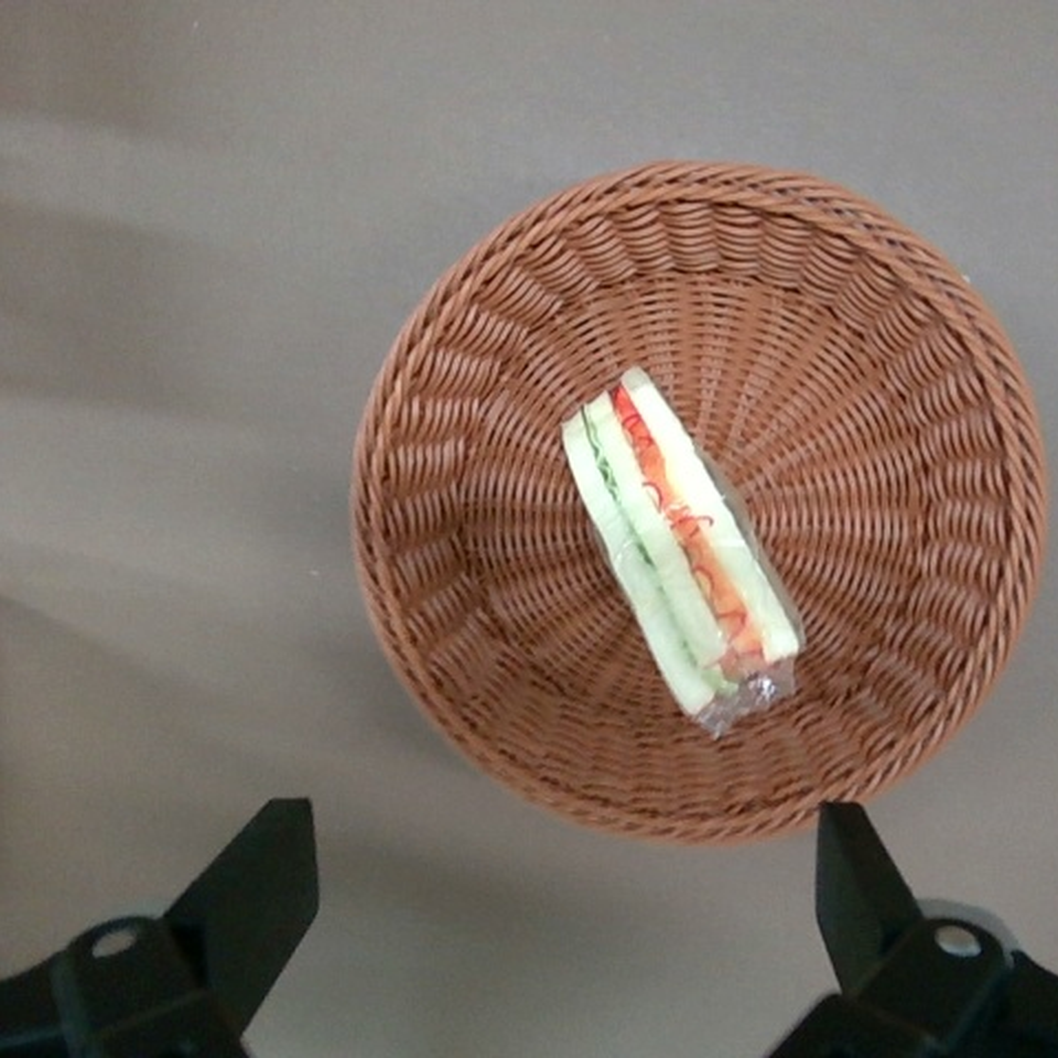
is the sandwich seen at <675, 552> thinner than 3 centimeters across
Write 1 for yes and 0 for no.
0
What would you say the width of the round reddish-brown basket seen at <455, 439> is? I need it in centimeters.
28.9 centimeters
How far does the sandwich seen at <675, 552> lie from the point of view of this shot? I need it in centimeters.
31.4 centimeters
